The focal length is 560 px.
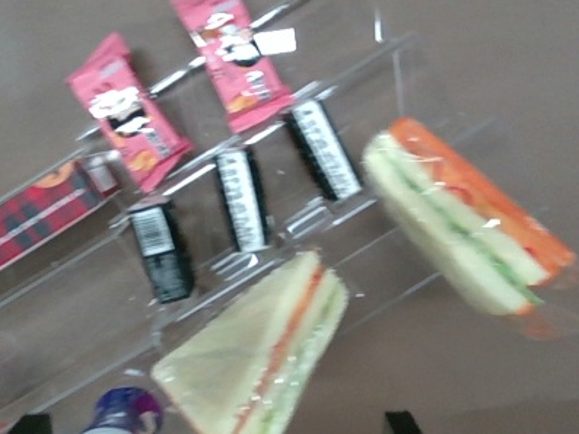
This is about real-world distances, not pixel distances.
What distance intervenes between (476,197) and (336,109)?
22.7 centimetres

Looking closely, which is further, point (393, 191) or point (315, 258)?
point (315, 258)

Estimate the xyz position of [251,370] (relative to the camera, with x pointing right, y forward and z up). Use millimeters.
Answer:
(-22, 323, -89)

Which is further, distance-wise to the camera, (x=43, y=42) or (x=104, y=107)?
(x=43, y=42)

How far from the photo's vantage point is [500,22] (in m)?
0.541

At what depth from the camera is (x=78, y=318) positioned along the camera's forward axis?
1.759ft

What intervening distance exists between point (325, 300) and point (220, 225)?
17.9 cm

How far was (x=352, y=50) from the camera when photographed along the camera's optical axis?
0.533 metres

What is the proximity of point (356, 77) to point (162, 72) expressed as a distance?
18.2cm

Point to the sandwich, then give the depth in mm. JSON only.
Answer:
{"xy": [464, 217], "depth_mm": 338}

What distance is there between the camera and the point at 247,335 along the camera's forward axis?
34.9cm

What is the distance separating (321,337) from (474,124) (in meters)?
0.292

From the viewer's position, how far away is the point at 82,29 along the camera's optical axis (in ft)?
1.678

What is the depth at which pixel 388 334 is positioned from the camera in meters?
0.570

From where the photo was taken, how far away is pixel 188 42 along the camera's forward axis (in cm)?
52.0

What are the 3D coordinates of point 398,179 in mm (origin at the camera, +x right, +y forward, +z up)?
(70, 365, 24)

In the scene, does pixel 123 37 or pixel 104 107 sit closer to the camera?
pixel 104 107

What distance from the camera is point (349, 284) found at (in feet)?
1.835
